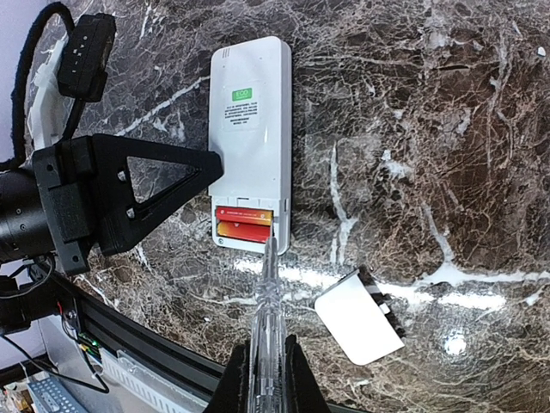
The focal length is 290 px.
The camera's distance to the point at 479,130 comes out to 0.13 meters.
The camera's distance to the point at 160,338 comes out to 0.26 meters.
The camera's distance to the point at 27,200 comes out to 0.12 meters.
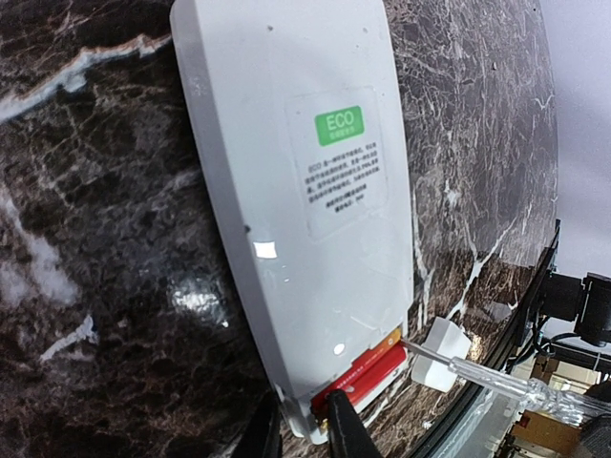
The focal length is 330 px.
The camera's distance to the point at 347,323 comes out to 0.09 meters.
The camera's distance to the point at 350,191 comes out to 0.08 meters.
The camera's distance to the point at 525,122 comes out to 0.24 meters.
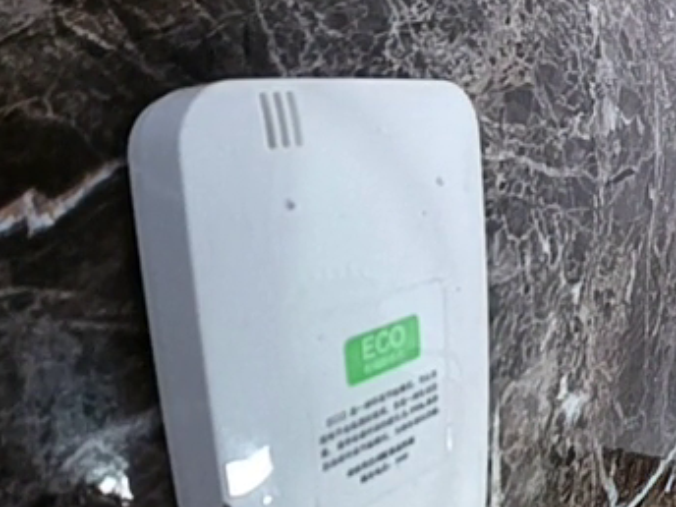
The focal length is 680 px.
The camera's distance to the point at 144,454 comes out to 0.09 meters.
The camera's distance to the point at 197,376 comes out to 0.08 meters.
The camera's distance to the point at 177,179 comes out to 0.07 meters.
